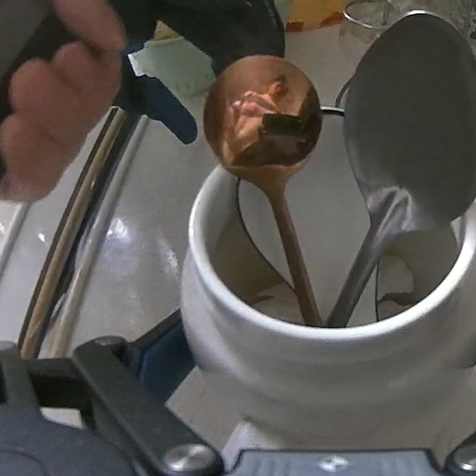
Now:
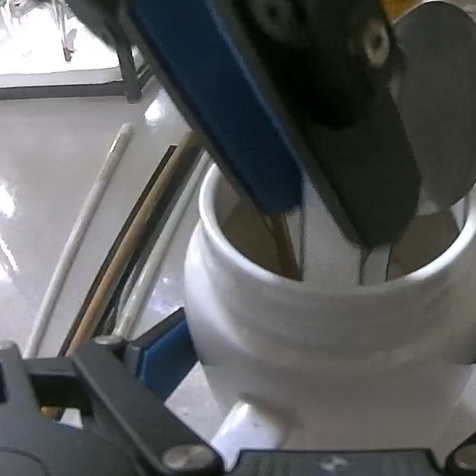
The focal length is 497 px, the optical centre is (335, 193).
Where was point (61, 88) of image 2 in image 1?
hidden
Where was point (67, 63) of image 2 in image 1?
hidden
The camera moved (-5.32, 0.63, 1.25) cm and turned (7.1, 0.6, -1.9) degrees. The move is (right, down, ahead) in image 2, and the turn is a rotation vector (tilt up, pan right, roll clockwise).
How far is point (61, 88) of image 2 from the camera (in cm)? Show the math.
In image 1: hidden, so can't triangulate
Depth by eye ~ 39.7 cm
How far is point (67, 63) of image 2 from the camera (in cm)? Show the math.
In image 1: hidden, so can't triangulate
Depth by eye ~ 41.5 cm
